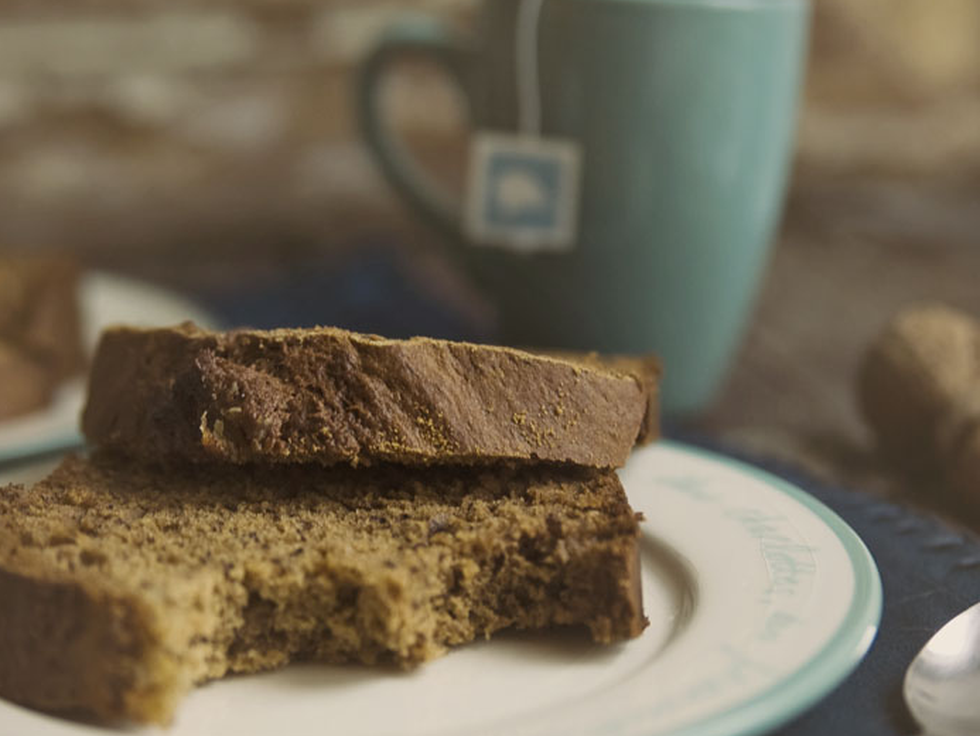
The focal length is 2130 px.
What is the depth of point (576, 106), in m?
0.480
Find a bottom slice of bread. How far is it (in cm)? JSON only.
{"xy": [279, 572], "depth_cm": 34.7}
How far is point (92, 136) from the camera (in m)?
0.663
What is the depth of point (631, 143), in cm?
47.9
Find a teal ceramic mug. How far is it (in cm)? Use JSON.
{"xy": [611, 154], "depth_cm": 48.1}
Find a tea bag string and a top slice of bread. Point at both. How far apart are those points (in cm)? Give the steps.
Tea bag string: pixel (532, 47), depth ≈ 48.3 cm
Top slice of bread: pixel (354, 401), depth ≈ 36.8 cm
Gap in the image plane ≈ 9.1 cm
Depth gap = 48.3 - 36.8 = 11.5 cm
Straight-line distance = √(gap in the image plane² + depth gap²) = √(9.1² + 11.5²) = 14.7 cm
